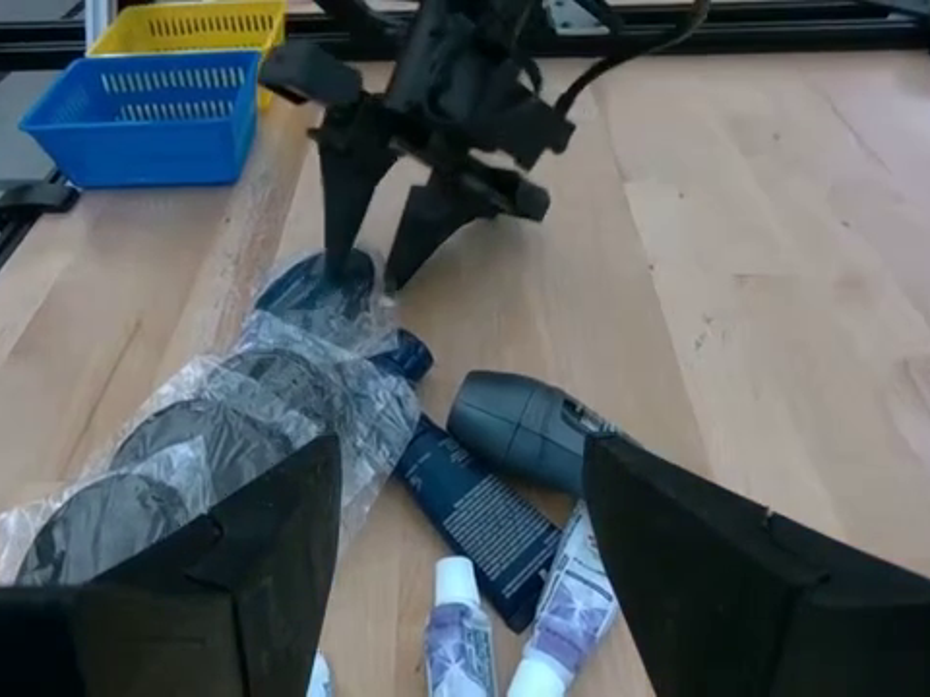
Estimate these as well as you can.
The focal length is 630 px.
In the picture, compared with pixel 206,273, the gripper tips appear lower.
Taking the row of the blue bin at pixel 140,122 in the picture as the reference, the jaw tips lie below it.
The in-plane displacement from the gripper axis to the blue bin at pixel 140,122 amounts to 18.6 centimetres left and 5.3 centimetres up.
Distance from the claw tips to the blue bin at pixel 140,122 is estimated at 40.0 centimetres.
